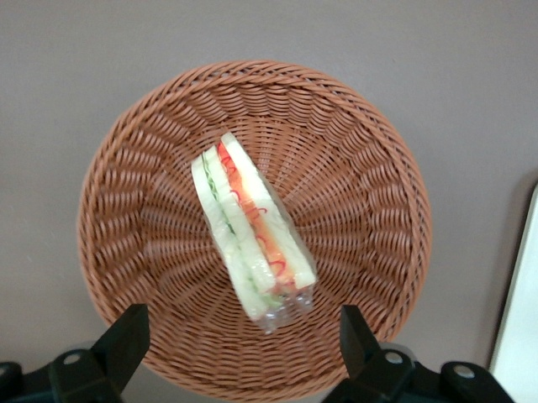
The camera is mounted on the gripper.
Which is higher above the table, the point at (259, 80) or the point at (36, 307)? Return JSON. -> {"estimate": "point at (259, 80)"}
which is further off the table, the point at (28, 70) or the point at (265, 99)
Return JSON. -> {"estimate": "point at (265, 99)"}
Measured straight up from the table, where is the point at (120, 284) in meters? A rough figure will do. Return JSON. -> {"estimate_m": 0.04}
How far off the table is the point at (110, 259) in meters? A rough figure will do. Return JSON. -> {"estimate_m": 0.04}
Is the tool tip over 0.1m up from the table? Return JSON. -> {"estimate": true}
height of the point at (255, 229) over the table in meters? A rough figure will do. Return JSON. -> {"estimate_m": 0.10}
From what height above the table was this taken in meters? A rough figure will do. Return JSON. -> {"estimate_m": 0.32}
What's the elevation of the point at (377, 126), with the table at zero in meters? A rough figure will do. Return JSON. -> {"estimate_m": 0.06}
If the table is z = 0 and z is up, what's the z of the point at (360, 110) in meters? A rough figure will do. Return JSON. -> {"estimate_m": 0.06}
